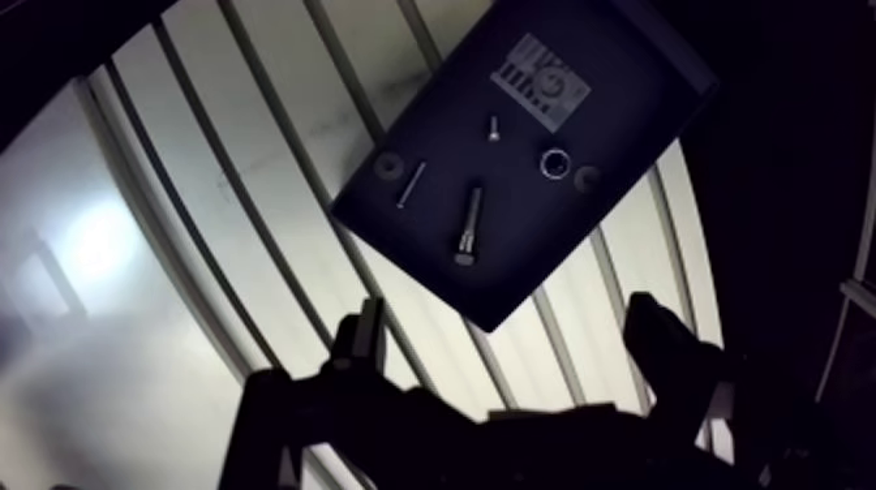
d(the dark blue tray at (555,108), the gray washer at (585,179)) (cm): 5
